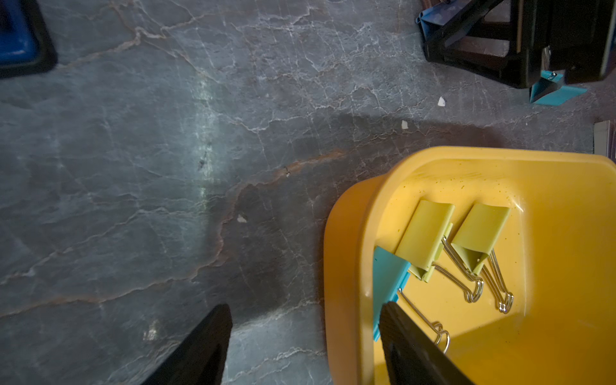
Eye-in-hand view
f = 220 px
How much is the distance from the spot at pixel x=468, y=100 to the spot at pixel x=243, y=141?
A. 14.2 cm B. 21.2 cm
B

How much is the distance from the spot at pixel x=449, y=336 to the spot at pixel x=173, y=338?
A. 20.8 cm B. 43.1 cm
A

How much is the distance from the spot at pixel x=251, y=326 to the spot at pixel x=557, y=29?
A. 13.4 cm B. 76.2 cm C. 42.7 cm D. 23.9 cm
D

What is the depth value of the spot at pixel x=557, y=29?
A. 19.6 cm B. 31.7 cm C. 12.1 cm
C

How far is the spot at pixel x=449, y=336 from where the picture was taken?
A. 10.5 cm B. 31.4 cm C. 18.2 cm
C

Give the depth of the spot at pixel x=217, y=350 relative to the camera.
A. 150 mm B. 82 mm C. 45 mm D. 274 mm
B

